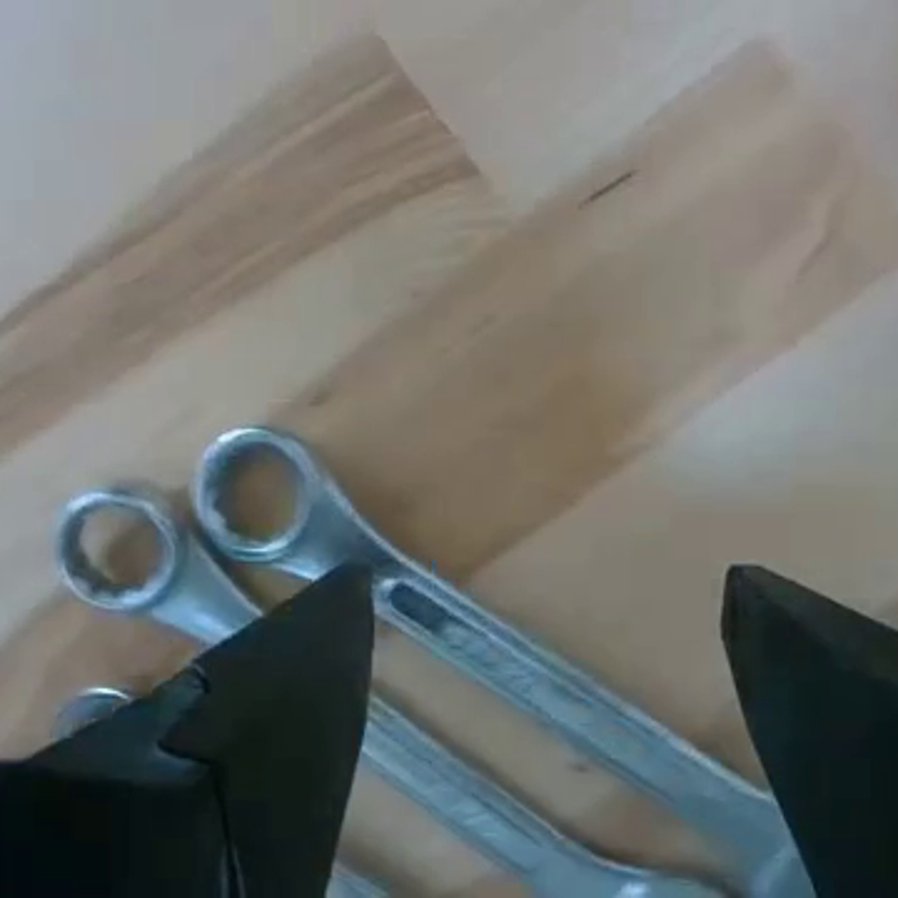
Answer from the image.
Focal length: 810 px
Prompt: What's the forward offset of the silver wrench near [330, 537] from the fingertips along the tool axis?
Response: About 3.2 centimeters along the axis.

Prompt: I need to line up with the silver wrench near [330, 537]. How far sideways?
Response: It comes to 3.6 centimeters left.

